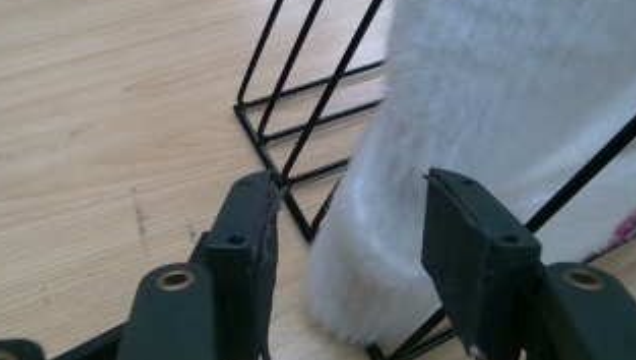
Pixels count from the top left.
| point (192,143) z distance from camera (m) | 0.237 |
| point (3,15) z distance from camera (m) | 0.315 |
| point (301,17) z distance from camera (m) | 0.318 |
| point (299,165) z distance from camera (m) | 0.229 |
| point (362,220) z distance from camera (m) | 0.135 |
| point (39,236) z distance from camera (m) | 0.198 |
